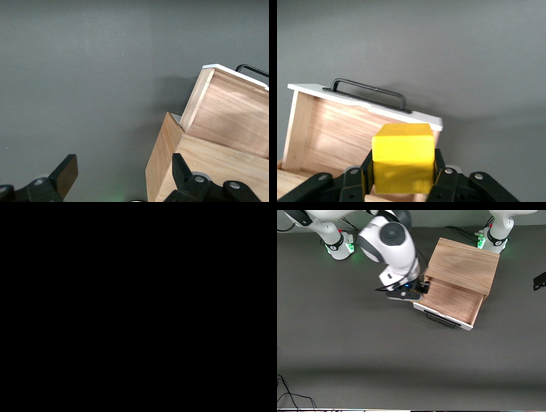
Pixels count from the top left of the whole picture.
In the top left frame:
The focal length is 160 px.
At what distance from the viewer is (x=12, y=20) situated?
0.534 meters

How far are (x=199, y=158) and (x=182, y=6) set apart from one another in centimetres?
46.4

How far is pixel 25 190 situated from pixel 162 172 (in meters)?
0.403

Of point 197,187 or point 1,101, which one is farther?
point 1,101

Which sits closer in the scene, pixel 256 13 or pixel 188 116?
pixel 188 116

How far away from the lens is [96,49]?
55.3 centimetres

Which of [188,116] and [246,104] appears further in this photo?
[246,104]

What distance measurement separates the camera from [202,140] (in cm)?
39.7

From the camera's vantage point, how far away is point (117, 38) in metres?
0.544

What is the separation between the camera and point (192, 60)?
21.96 inches

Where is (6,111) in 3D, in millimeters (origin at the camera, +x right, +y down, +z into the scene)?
(-487, 33, 606)

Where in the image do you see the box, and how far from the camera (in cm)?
[202, 168], 41.2 cm

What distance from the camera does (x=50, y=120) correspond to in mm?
613

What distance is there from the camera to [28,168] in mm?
660

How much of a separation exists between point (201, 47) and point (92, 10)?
0.380 meters

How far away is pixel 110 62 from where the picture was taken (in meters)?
0.562

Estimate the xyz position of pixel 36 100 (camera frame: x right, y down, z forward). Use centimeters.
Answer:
(-36.7, -0.9, 59.4)

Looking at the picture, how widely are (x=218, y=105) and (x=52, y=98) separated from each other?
1.825 feet
